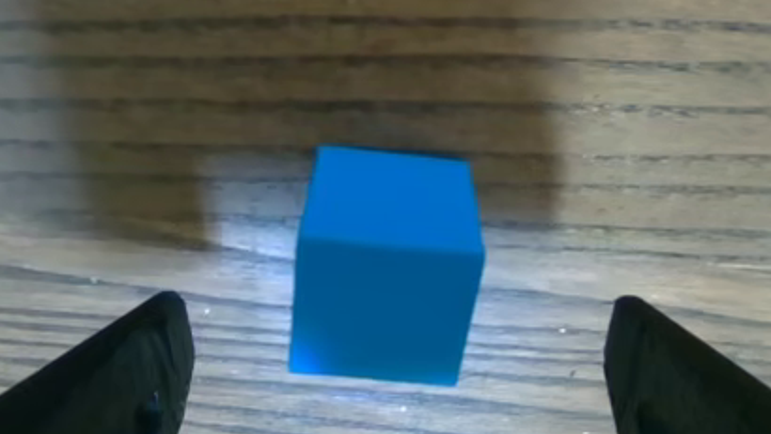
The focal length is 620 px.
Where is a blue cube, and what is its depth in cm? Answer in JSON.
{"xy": [392, 252], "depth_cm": 8.6}
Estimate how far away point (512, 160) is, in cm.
11.0
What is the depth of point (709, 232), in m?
0.12
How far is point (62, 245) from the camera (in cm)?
11.7
